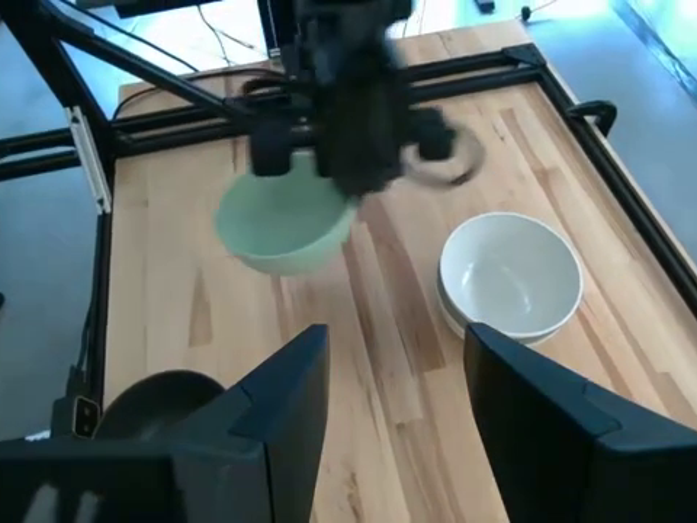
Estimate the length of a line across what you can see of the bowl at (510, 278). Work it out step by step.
Actual size ≈ 15.8 cm
Edge pixels: (439, 267), (583, 287)
Size in pixels = sqrt((583 - 439)^2 + (287 - 267)^2) = 145 px
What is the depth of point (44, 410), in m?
1.486
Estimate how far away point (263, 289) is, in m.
0.638
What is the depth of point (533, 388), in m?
0.073
